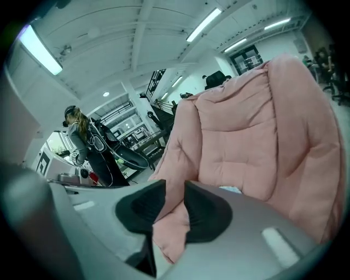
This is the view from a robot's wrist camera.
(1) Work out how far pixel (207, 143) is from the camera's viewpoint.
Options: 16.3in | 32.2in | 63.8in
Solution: 16.3in
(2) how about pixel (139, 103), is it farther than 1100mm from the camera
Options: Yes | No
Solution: Yes
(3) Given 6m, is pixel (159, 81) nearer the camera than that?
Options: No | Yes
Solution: Yes
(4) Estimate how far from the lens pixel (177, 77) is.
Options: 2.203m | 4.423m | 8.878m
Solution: 4.423m
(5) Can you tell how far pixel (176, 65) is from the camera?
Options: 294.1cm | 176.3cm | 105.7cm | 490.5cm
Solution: 294.1cm
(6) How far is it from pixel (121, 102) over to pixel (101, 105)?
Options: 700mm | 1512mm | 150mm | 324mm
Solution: 700mm
